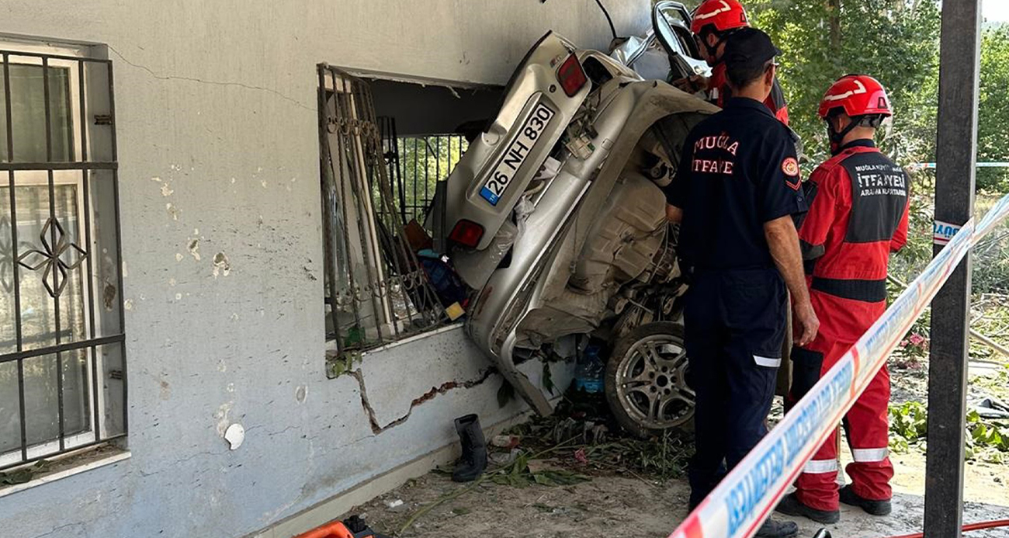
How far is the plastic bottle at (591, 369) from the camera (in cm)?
657.4
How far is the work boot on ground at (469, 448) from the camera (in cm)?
530.1
